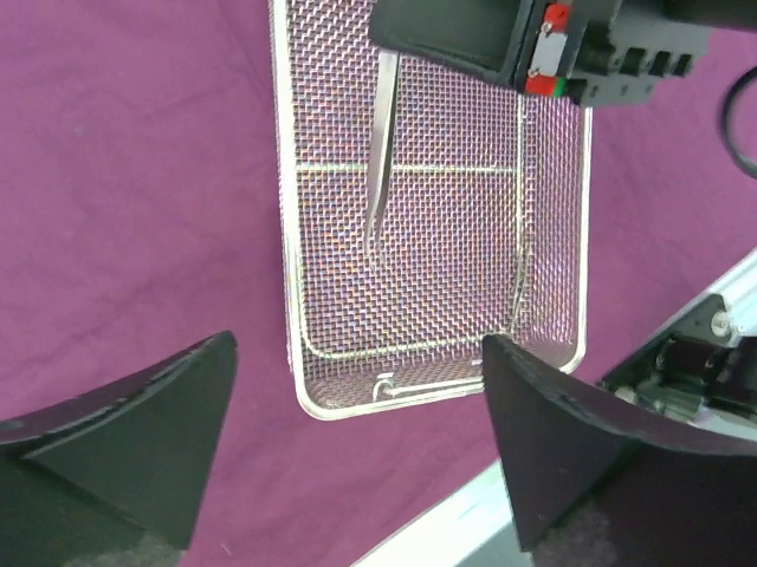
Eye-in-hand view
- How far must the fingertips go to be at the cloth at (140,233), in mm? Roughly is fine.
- 249 mm
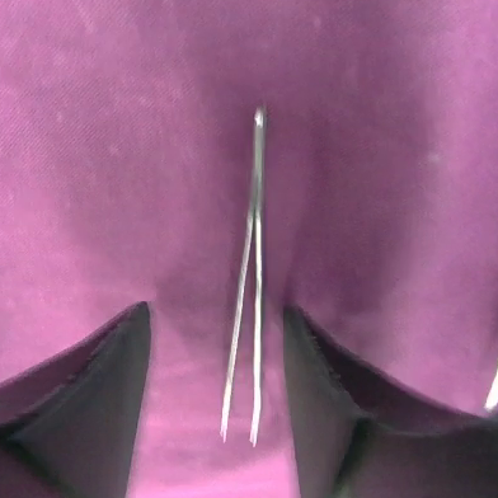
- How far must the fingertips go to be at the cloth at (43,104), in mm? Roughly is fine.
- 74 mm
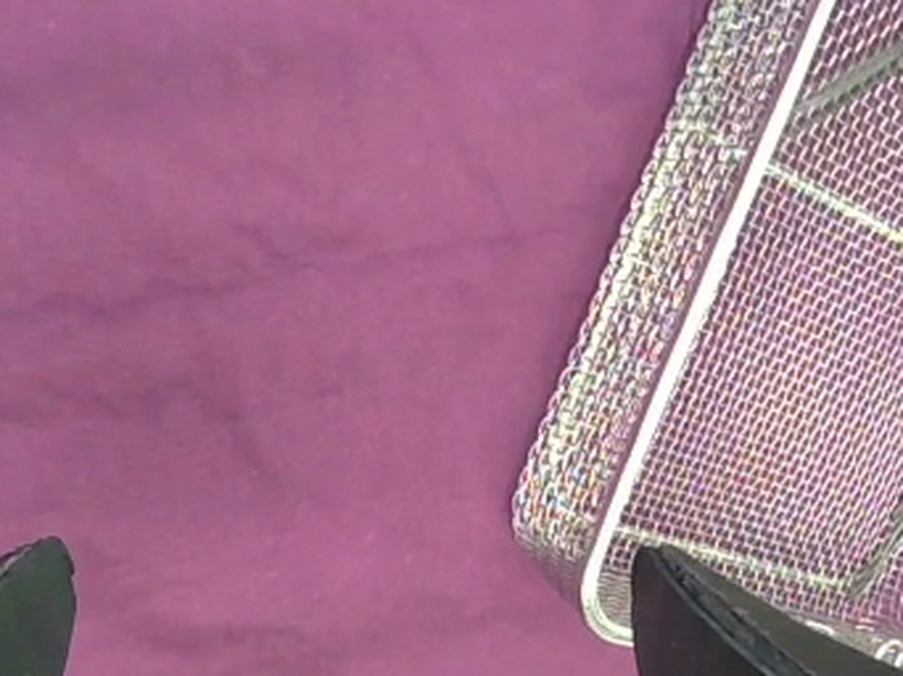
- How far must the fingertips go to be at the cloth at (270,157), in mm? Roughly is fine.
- 209 mm
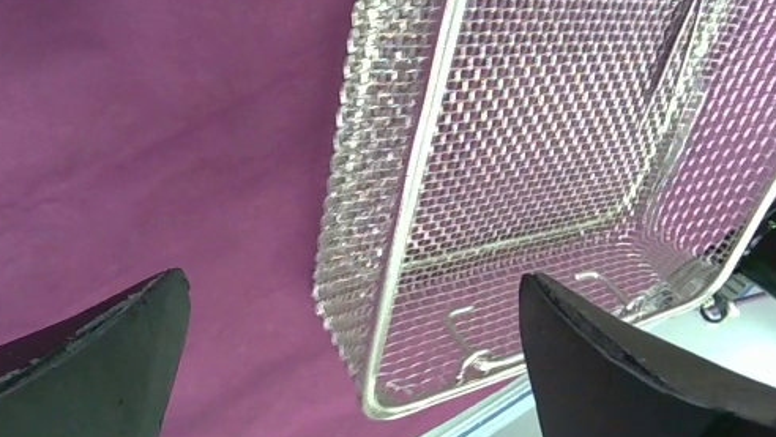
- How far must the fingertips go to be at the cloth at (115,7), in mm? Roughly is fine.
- 112 mm
